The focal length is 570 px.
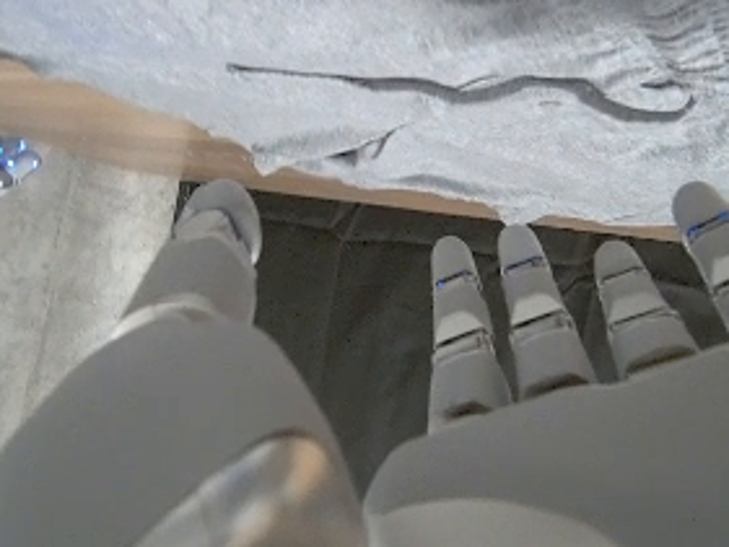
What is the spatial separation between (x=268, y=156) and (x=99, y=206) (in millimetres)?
673

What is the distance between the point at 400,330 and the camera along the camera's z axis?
2.862ft

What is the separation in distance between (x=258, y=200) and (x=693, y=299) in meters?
0.70

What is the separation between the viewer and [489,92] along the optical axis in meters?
0.28

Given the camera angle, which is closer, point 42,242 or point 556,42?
point 556,42

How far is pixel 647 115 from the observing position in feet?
0.83

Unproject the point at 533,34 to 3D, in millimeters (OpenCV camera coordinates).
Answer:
(67, -87, 222)

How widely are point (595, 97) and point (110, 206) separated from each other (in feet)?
3.45

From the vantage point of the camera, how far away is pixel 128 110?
0.58m

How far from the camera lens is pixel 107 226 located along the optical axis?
1.12 m

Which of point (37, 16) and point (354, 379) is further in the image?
point (354, 379)

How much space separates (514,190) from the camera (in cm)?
51.6

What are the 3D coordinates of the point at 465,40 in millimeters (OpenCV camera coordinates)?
(42, -89, 233)

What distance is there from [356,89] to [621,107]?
14.7 centimetres

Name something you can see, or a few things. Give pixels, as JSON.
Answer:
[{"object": "drawstring", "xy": [450, 92]}]

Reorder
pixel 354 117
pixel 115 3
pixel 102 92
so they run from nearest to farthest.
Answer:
pixel 115 3 < pixel 354 117 < pixel 102 92

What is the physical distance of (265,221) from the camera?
40.35 inches

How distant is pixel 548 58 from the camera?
235 mm
